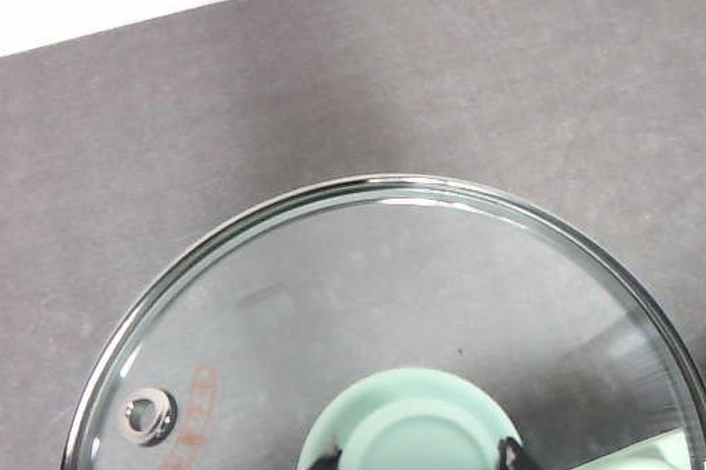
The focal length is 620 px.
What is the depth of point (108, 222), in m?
0.391
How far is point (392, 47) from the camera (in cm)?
44.0
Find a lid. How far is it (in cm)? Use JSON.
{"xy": [345, 281], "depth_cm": 37.9}
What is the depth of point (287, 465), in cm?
35.0
